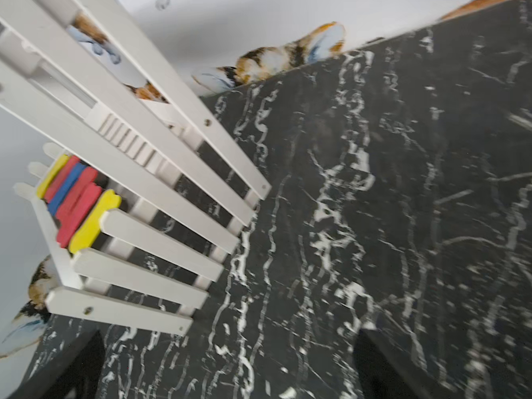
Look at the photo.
Question: In the photo, does the yellow eraser at <88, 231> appear to the left of the hand?
Answer: yes

Question: remaining fingertip advance to the yellow eraser at <88, 231>?
Answer: roughly 15.4 centimetres

